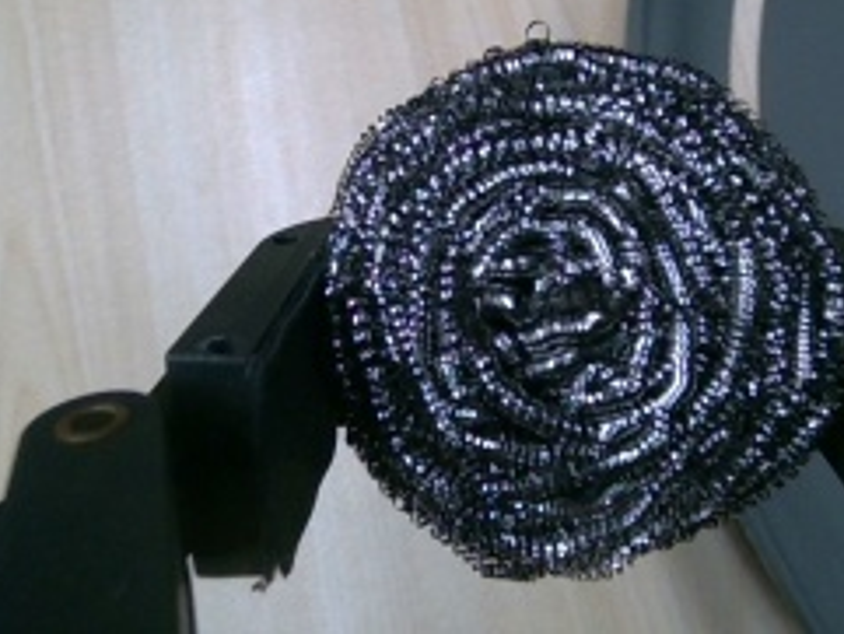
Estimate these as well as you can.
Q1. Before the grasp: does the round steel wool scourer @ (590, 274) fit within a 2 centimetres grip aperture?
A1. Nope.

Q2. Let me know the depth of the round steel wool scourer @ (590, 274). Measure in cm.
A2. 6.5 centimetres.

